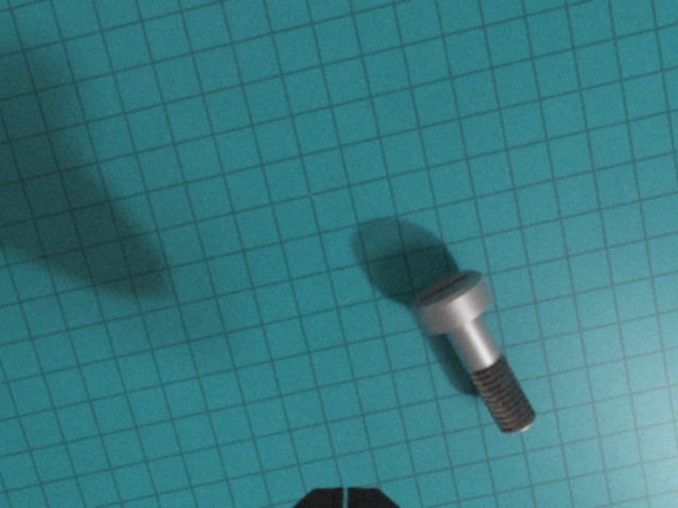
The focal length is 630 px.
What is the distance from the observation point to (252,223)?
189 millimetres

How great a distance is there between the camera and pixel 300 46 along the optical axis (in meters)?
0.181

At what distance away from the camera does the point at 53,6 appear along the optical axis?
17.9 cm

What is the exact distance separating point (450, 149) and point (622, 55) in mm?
55

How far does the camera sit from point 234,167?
7.34 inches

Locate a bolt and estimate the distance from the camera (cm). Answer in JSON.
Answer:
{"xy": [475, 344], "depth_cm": 17.7}

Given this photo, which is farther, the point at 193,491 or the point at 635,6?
the point at 193,491

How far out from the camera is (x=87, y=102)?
0.602ft

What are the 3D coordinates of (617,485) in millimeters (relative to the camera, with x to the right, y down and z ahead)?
(89, 74, 203)

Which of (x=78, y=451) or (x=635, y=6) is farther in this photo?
(x=78, y=451)

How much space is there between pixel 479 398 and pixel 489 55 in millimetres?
103

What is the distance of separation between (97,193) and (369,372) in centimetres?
9.8

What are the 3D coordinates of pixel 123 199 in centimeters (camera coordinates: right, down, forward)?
(-6.4, -1.6, 18.8)

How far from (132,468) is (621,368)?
0.514ft

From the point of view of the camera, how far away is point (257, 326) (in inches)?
7.65

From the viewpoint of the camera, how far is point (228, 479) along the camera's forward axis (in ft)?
0.665

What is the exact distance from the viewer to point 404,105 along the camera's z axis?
18.4 centimetres
